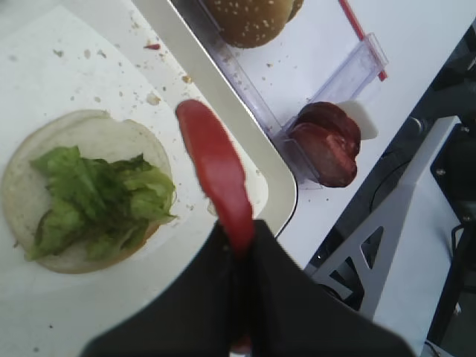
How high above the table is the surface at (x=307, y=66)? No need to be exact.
Its height is 0 cm.

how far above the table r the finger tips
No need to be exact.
The tips are 14 cm up.

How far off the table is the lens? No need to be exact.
It's 24 cm up.

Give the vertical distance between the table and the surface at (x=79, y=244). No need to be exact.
It's 3 cm up.

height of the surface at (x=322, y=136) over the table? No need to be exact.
It's 6 cm up.

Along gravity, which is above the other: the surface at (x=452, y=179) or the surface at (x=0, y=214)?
The surface at (x=452, y=179) is higher.

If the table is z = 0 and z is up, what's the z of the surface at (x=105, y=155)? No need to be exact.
Its height is 2 cm.

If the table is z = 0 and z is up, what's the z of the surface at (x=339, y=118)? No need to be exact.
It's 5 cm up.

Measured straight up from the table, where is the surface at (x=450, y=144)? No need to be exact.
Its height is 3 cm.

